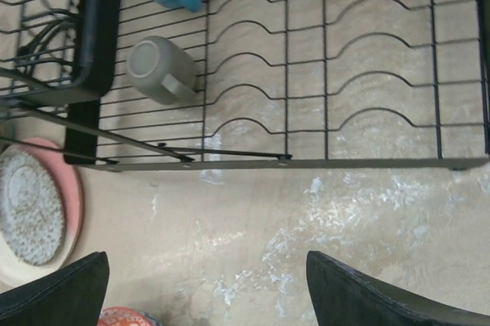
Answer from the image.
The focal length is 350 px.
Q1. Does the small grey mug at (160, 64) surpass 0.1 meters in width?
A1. nope

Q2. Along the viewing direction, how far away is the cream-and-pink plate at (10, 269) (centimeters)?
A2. 50.1 centimeters

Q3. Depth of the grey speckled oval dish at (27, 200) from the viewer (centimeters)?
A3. 49.2 centimeters

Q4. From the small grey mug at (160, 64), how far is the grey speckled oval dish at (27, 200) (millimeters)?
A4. 296 millimeters

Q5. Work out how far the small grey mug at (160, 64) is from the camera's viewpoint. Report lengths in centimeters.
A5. 34.5 centimeters

